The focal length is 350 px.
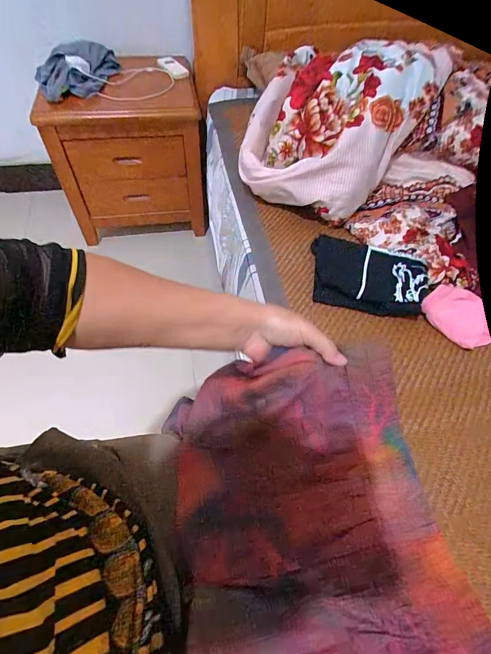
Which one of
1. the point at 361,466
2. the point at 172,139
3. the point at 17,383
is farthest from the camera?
the point at 172,139

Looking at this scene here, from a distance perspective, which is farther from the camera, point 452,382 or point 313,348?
point 452,382

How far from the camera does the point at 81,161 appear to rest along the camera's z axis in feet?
4.029

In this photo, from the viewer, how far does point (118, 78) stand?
1.152 metres

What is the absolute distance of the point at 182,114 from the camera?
1.137 metres

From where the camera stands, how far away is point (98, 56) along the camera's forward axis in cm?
118.5

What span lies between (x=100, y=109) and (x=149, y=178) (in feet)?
0.858

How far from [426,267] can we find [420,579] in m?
0.539

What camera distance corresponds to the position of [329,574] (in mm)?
330

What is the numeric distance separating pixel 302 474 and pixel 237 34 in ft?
3.636

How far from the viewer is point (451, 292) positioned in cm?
67.7

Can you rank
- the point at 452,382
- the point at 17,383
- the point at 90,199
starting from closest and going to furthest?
the point at 452,382
the point at 17,383
the point at 90,199

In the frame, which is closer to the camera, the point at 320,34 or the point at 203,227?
the point at 320,34

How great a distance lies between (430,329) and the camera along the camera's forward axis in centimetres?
64.7

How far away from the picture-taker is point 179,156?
1.241 meters

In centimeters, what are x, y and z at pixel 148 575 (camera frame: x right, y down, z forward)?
(-9.4, 24.1, 34.1)

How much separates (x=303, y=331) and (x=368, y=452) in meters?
0.136

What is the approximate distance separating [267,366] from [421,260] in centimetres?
48.6

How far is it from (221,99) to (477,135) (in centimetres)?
73.5

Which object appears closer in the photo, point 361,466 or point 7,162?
point 361,466

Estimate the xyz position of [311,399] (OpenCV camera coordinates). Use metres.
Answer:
(0.068, 0.075, 0.364)

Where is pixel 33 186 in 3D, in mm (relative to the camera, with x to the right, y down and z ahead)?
(-1037, -689, 1719)

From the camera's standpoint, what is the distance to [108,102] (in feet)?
3.531
